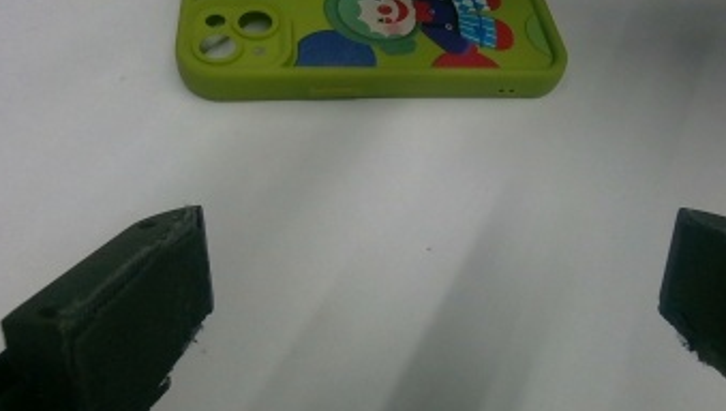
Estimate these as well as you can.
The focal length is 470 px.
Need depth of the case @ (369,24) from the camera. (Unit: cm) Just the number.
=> 18.1
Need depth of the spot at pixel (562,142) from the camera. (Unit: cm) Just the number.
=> 17.8
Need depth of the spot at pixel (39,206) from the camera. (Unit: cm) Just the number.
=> 14.7
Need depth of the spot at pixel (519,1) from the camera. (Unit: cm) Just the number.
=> 19.8
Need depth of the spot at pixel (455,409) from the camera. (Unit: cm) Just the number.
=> 12.9
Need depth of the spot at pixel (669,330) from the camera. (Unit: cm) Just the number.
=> 14.5
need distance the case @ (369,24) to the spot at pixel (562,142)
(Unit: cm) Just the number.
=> 8.9
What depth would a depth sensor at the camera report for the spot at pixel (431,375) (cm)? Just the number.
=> 13.3
